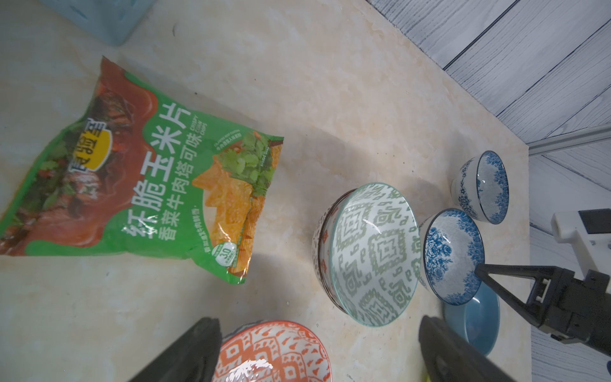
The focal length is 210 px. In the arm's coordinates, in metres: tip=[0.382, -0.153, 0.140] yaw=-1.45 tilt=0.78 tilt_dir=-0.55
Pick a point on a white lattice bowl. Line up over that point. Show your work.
White lattice bowl: pixel (375, 255)
Spot straight below the gripper: (249, 277)
Gap right in the image ≈ 0.138 m
Gap up in the image ≈ 0.010 m
Image right, in the arm's axes = (cos(yaw), sin(yaw)) = (cos(-1.45), sin(-1.45)) = (0.121, -0.993)
Image up, in the arm's axes = (-sin(yaw), cos(yaw)) = (0.993, 0.121)
Move = gap right × image right + gap up × image up = 0.138 × (0.121, -0.993) + 0.010 × (0.993, 0.121) = (0.027, -0.136) m
Goal = tip + move = (0.382, -0.153) + (0.027, -0.136) = (0.409, -0.289) m
Distance to move = √(0.027² + (-0.136)²) = 0.139 m
Lined up before the move (within 0.02 m)? 0.139 ≥ 0.02, so no
